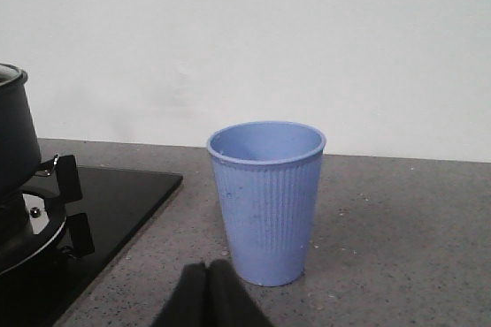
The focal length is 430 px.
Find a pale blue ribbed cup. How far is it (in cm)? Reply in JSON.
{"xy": [270, 192], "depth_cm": 27.5}
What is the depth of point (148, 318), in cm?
30.2
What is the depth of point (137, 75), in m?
0.583
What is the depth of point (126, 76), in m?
0.589
